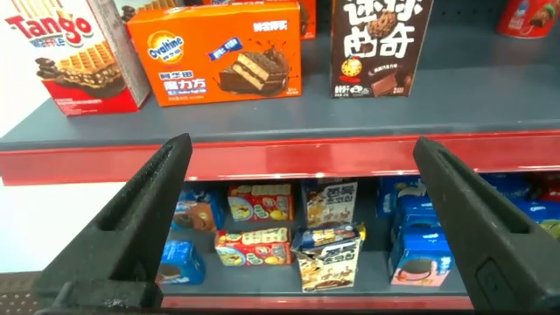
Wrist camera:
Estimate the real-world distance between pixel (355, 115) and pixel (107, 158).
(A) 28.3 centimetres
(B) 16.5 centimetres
A
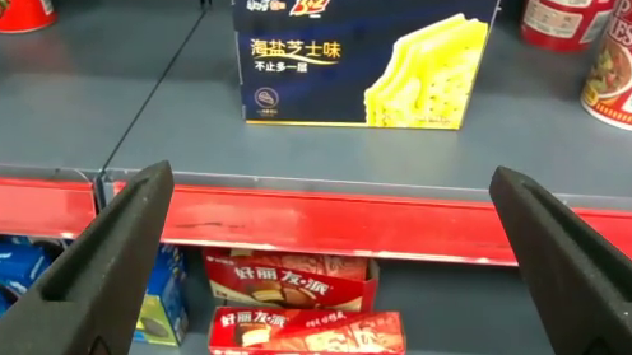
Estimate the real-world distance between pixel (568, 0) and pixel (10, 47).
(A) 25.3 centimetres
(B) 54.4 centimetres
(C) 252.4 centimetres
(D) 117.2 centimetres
B
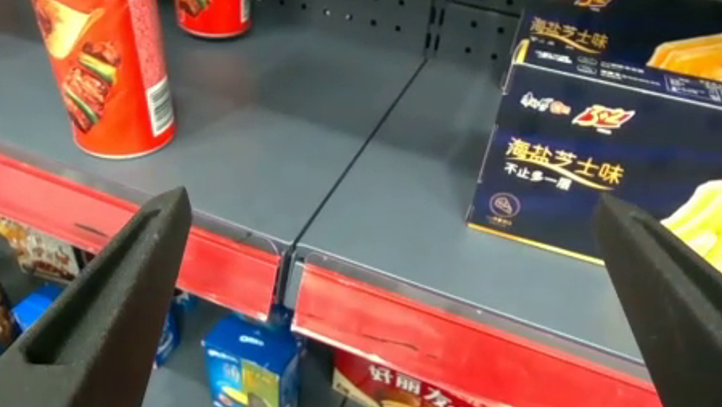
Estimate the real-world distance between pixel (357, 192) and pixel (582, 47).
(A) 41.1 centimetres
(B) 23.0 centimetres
B
